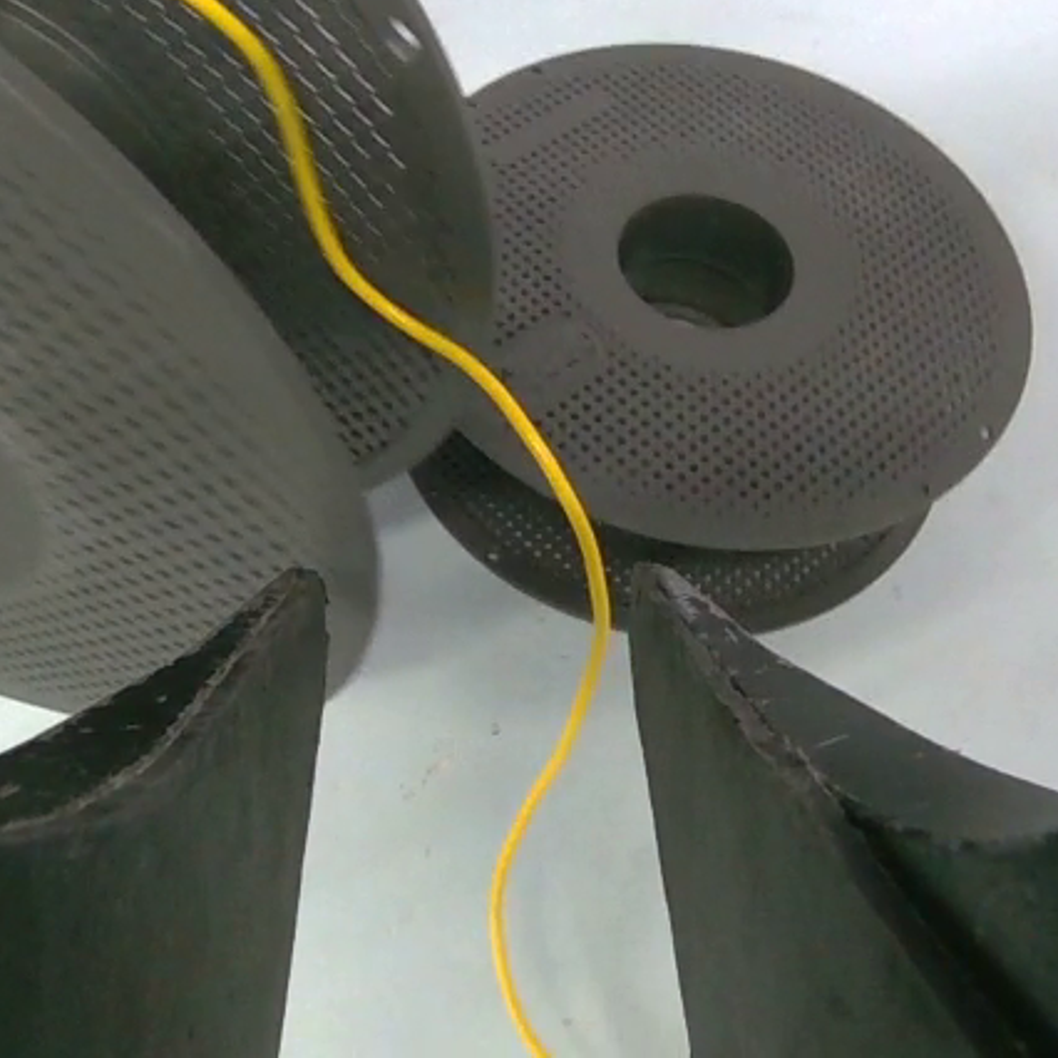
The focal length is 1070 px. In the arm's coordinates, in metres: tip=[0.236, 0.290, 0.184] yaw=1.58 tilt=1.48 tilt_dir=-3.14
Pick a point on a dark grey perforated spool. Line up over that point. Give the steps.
Dark grey perforated spool: pixel (694, 170)
Going straight down, the gripper lands at: (453, 880)
Gap right in the image ~ 0.073 m
Gap up in the image ~ 0.204 m
Image right, in the arm's axes = (cos(yaw), sin(yaw)) = (cos(1.58), sin(1.58)) = (-0.009, 1.000)
Image up, in the arm's axes = (-sin(yaw), cos(yaw)) = (-1.000, -0.009)
Move = gap right * image right + gap up * image up = 0.073 * (-0.009, 1.000) + 0.204 * (-1.000, -0.009) = (-0.205, 0.071) m
New position = tip + move = (0.236, 0.290) + (-0.205, 0.071) = (0.031, 0.361) m
Distance to move = sqrt((-0.205)**2 + 0.071**2) = 0.217 m
Already lined up (within 0.02 m)? 0.217 >= 0.02, so no
